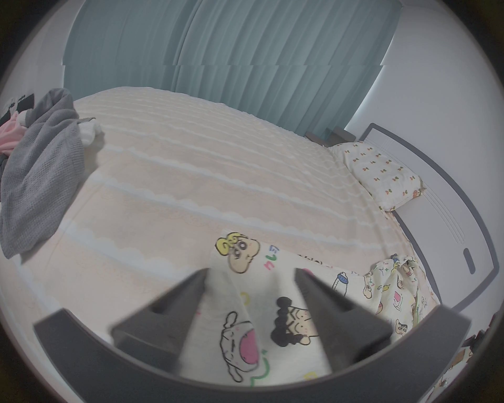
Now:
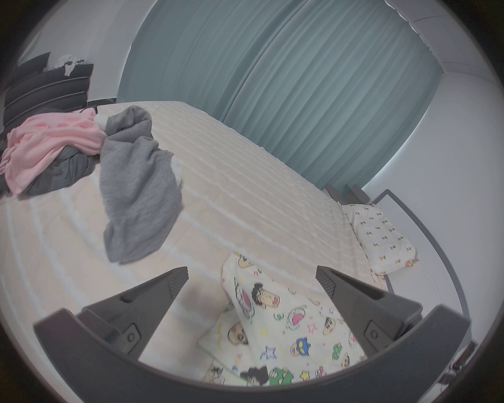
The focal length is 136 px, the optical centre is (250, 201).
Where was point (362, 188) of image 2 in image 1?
[345, 128]
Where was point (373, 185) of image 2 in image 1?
[356, 122]
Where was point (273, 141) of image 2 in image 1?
[235, 98]
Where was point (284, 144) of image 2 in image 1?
[248, 97]
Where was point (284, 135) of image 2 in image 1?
[246, 88]
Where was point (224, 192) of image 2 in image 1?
[163, 140]
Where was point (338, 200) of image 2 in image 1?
[323, 144]
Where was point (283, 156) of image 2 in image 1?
[250, 112]
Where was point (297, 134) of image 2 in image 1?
[259, 83]
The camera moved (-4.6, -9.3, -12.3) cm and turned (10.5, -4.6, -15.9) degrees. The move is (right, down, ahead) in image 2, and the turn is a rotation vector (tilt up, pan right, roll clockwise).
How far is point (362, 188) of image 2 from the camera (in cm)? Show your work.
Same point in image 1: (345, 128)
Lens distortion: too large to triangulate
Depth: about 130.9 cm
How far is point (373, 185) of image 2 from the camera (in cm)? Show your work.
Same point in image 1: (356, 122)
Lens distortion: too large to triangulate
Depth: about 116.8 cm
